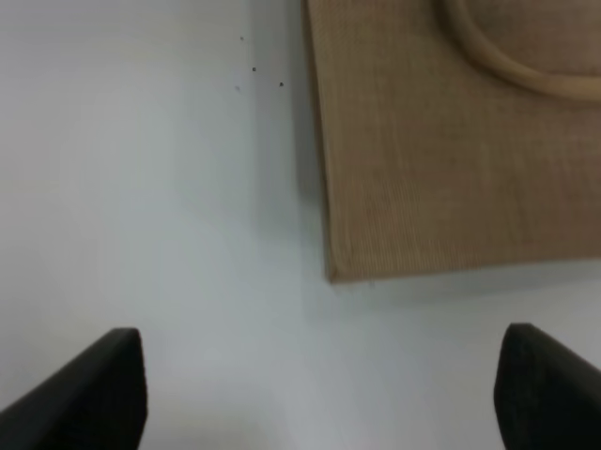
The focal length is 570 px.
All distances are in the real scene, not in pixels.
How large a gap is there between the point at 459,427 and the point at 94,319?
25.8 cm

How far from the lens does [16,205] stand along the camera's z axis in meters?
0.411

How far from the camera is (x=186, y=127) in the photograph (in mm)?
422

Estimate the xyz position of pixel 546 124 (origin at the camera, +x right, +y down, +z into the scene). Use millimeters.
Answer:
(167, -67, 391)

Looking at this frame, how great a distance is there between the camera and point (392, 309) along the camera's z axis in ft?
1.308

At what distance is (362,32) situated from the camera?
0.390 m

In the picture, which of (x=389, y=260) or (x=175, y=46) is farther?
(x=175, y=46)

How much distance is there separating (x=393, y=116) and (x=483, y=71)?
7.6 centimetres

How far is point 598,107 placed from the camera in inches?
15.56

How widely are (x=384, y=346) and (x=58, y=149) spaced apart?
0.895 ft

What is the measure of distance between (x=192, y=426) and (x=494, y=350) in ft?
0.693

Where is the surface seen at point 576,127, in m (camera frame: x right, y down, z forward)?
(0.188, -0.065, 0.392)

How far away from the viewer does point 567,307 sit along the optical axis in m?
0.401

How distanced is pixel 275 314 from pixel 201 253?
0.068 meters

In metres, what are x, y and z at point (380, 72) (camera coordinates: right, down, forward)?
(0.054, -0.100, 0.384)

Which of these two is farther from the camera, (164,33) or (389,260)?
(164,33)

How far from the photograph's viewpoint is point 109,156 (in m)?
0.418

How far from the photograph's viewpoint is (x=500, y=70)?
1.282 feet

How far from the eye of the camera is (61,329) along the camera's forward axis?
1.295ft

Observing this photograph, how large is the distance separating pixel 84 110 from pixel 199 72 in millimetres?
89
